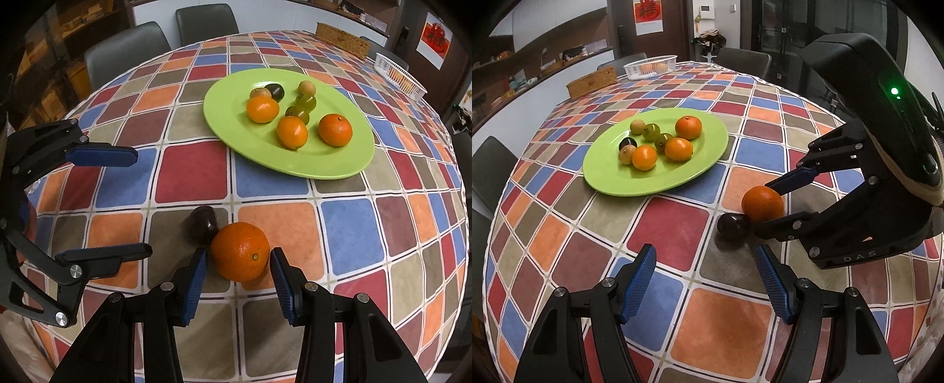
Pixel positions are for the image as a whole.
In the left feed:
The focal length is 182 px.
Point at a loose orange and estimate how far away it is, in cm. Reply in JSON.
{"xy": [239, 251], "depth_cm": 10.5}
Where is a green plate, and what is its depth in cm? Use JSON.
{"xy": [236, 138], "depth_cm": 16.4}
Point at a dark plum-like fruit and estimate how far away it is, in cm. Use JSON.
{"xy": [203, 223], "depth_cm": 12.4}
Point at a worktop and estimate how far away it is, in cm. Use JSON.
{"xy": [192, 174], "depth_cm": 16.6}
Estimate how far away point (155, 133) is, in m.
0.191
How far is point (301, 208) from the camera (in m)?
0.153
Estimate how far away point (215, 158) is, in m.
0.174
